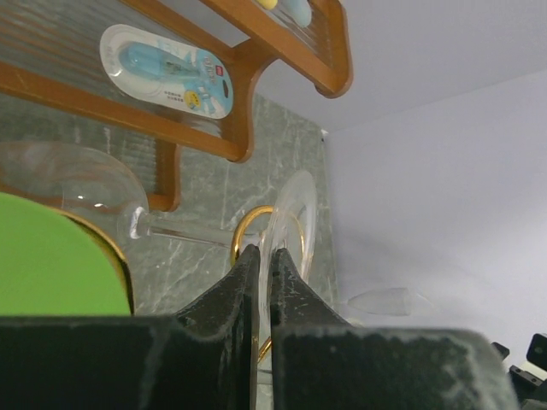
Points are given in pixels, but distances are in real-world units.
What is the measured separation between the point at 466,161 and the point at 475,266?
0.234m

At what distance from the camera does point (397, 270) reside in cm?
89.1

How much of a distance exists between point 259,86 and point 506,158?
21.59 inches

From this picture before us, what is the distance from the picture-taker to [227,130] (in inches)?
17.19

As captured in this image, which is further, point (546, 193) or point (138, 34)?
point (546, 193)

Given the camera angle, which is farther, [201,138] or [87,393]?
[201,138]

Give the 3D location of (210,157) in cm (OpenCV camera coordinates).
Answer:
(-10.6, -8.1, 63.2)

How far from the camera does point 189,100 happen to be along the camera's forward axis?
39.4 centimetres

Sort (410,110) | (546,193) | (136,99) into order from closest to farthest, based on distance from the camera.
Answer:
(136,99), (546,193), (410,110)

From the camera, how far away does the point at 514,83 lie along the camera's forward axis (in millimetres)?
776

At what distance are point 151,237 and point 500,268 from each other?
70.4cm

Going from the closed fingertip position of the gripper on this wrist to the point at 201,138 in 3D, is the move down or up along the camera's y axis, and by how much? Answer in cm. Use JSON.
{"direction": "up", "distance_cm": 8.9}

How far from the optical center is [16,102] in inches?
15.87

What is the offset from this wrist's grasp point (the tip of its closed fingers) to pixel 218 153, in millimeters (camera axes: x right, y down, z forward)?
(-61, -77, 269)

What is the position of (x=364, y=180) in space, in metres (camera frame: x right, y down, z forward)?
(0.240, -0.064, 0.964)

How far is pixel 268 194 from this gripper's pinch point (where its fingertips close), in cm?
60.2

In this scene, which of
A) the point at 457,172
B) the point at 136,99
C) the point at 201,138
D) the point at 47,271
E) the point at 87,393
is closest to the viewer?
the point at 87,393

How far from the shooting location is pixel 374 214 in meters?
0.939

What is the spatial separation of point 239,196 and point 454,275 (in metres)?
0.520

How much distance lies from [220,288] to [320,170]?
86.8 centimetres

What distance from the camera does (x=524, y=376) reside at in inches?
18.13

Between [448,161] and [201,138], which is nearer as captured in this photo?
[201,138]

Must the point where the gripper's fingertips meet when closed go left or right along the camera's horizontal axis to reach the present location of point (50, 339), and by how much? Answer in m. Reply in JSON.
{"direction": "left", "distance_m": 0.019}

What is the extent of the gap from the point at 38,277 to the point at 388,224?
0.899 metres

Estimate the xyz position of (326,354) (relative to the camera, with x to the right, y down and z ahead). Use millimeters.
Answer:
(5, 13, 32)

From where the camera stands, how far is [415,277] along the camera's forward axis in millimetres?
866

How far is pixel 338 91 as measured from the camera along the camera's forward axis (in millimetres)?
369
